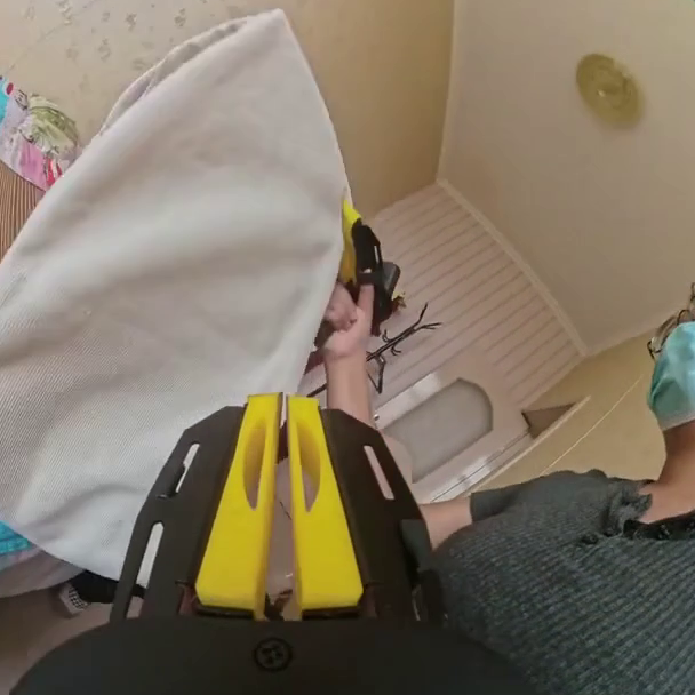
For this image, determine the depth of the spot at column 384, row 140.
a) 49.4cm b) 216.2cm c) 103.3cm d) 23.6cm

b) 216.2cm

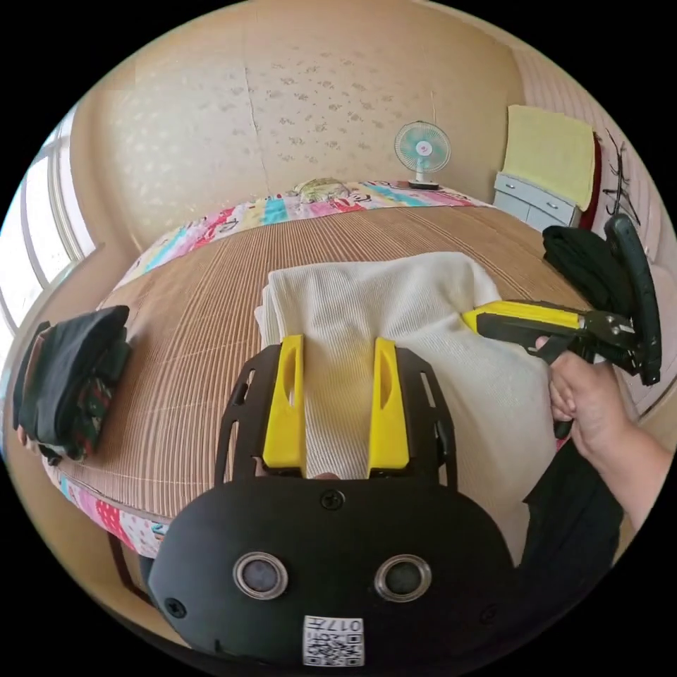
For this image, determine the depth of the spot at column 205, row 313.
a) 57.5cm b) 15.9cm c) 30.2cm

c) 30.2cm

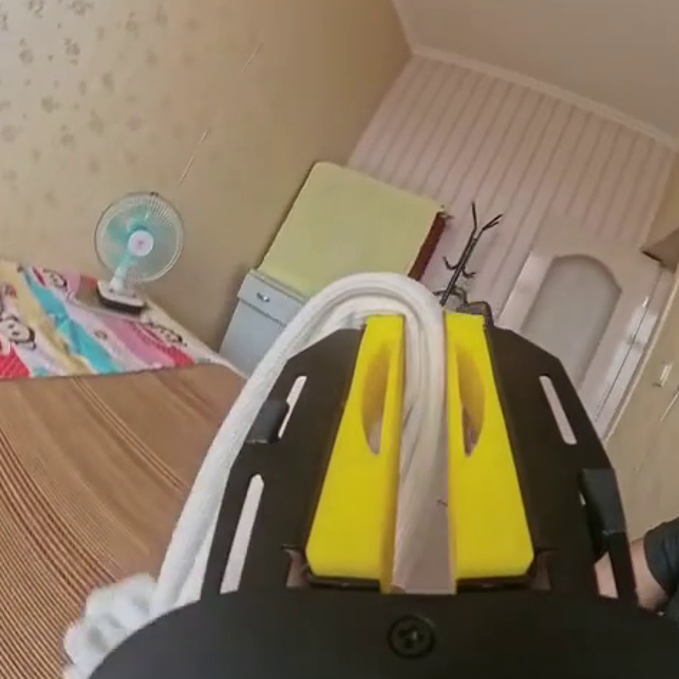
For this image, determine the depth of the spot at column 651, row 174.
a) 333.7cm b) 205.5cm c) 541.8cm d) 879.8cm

b) 205.5cm

